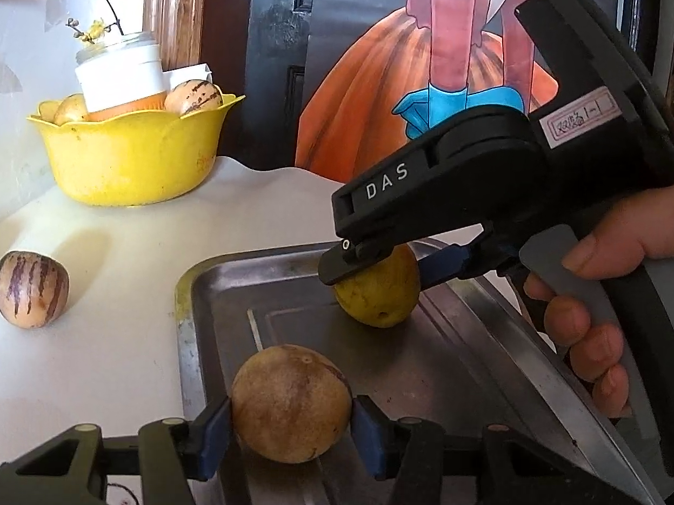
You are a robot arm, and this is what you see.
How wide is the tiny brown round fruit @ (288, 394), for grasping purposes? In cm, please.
4.3 centimetres.
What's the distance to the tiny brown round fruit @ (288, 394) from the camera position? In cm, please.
13.1 centimetres.
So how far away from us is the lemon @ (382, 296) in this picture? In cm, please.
20.9 centimetres.
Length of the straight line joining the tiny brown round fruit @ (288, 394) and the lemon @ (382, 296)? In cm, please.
9.8 centimetres.
